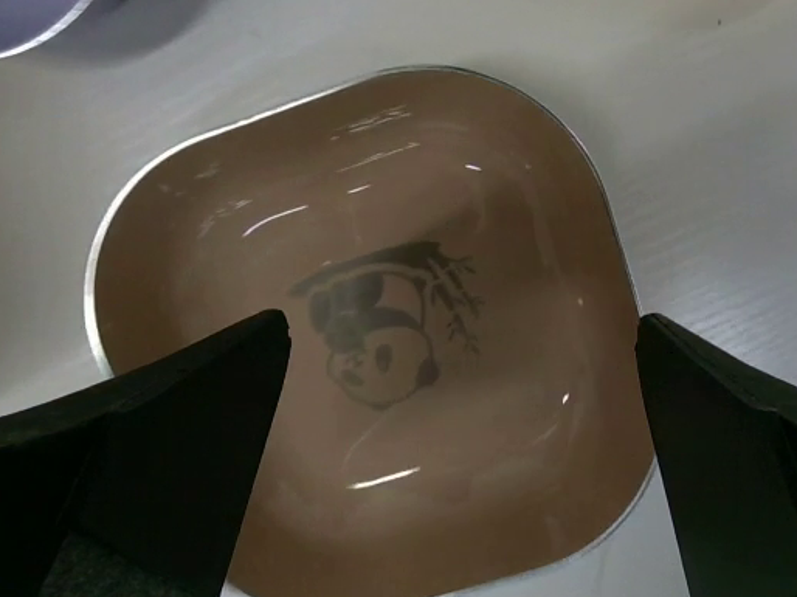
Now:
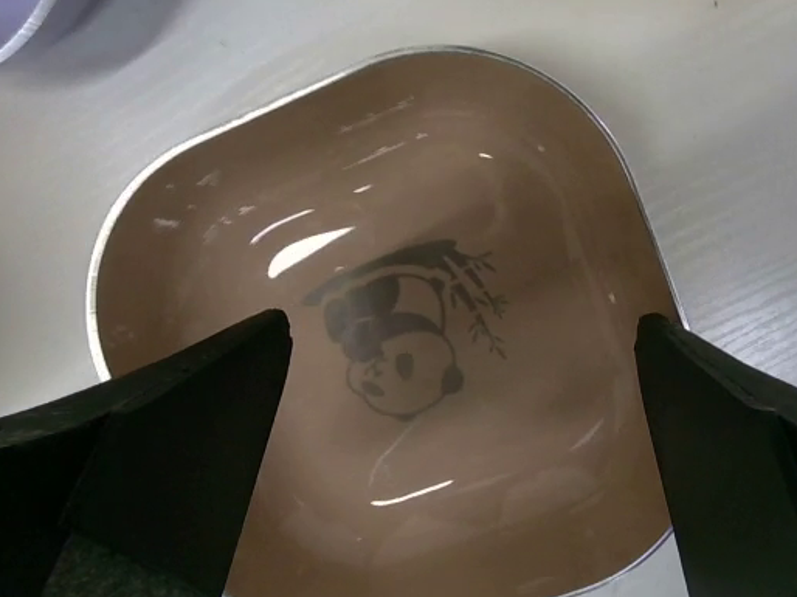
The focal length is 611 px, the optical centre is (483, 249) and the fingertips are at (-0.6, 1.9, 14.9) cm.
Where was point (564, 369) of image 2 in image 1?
[533, 366]
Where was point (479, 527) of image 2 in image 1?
[446, 511]
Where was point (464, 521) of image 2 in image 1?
[432, 505]
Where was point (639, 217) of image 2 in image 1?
[610, 231]
